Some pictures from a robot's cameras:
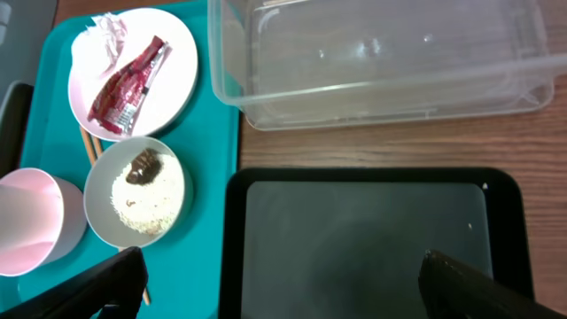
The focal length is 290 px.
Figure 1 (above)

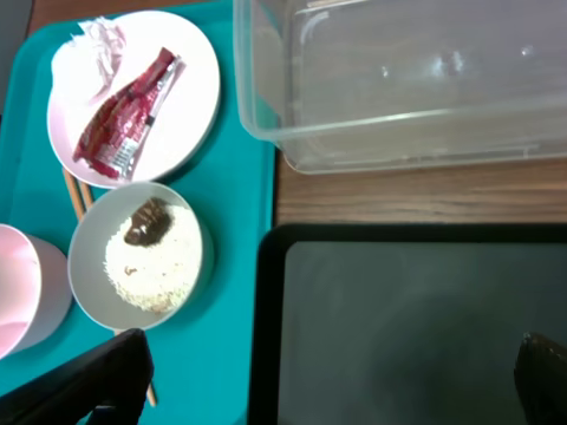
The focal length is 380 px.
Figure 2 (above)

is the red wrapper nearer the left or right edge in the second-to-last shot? Left.
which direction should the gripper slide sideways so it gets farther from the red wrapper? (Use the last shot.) Right.
